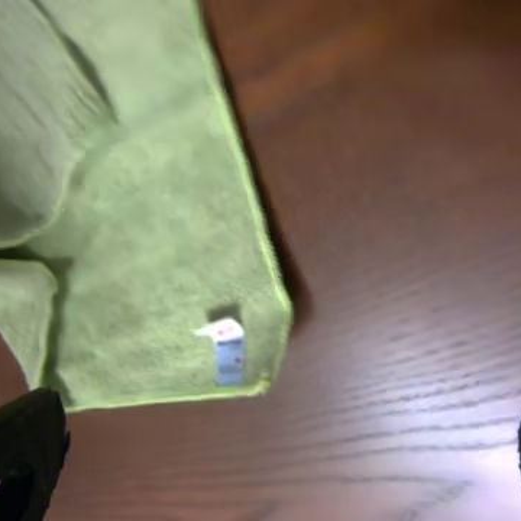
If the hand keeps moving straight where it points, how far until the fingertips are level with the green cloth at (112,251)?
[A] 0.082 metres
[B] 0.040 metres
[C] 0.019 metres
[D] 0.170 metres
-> D
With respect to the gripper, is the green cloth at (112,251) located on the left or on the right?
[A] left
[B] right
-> A
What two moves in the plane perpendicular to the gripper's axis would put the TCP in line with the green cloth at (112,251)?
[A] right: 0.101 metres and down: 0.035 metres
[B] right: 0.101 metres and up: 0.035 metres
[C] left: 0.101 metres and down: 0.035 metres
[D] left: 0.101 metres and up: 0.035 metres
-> C
